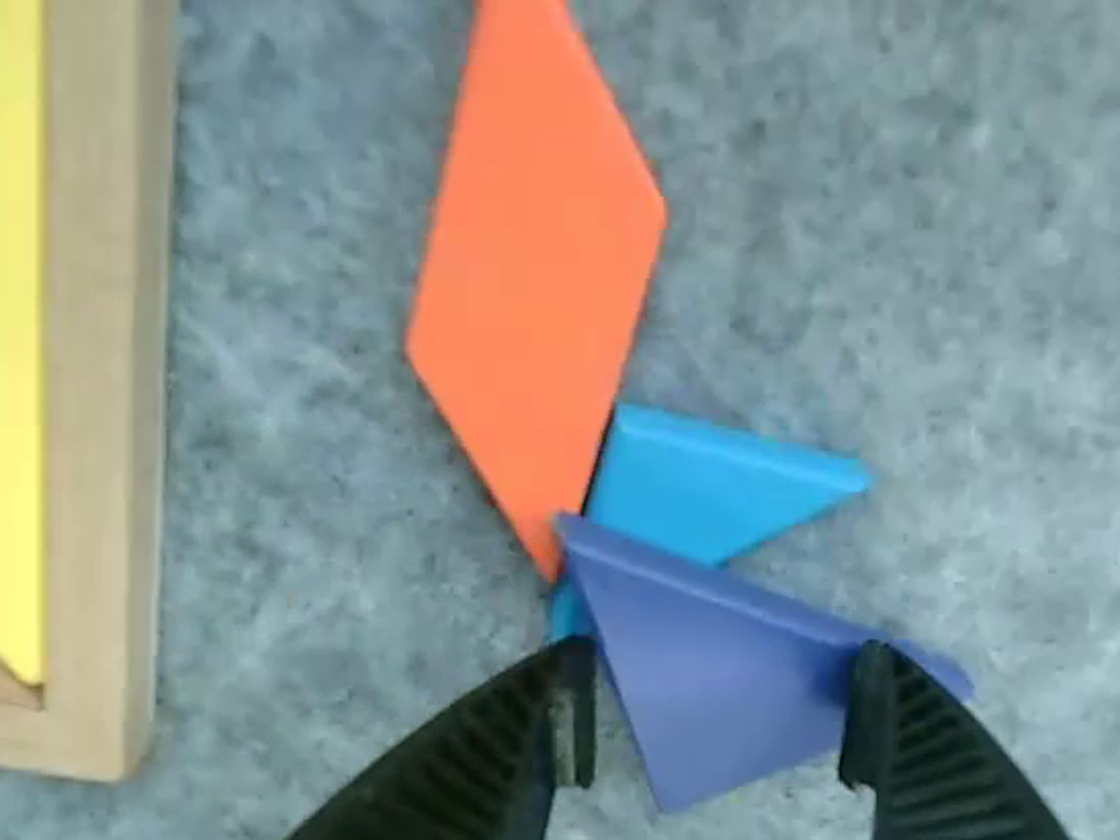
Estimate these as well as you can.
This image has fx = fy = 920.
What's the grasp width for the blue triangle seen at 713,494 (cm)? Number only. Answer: 1.7
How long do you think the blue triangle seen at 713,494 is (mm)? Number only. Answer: 27
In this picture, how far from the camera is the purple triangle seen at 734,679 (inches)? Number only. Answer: 4.7
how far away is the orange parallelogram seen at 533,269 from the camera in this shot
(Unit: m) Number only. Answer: 0.105
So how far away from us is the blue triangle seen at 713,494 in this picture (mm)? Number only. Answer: 115
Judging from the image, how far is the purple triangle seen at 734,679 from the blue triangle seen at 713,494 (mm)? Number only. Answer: 25
